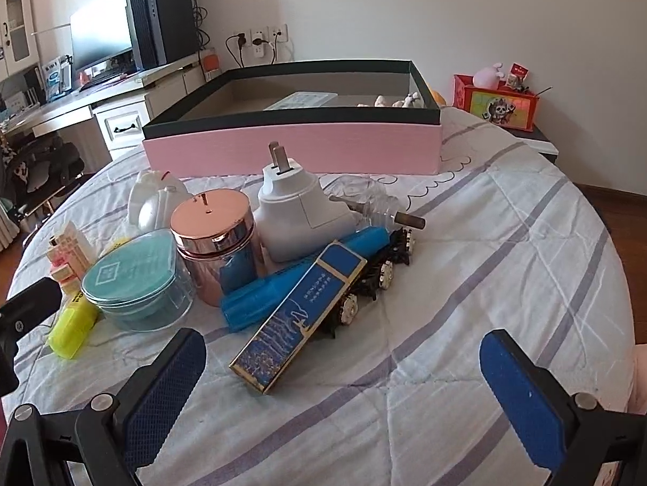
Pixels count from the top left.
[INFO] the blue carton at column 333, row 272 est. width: 1.9 cm.
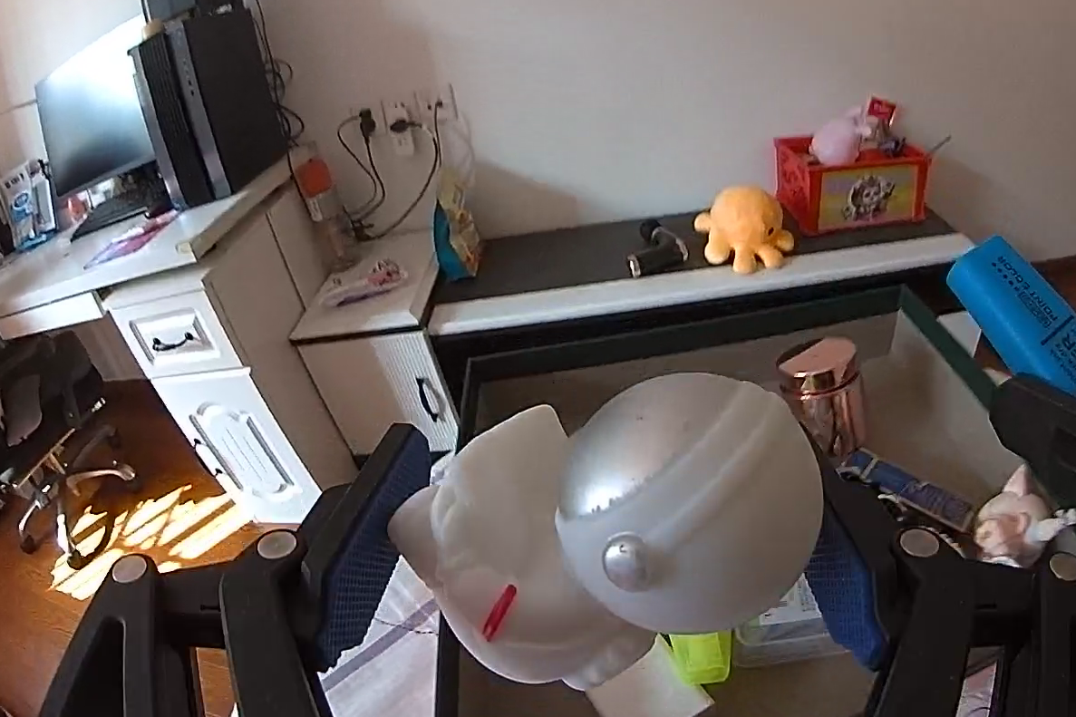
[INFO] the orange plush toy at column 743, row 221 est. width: 16.6 cm.
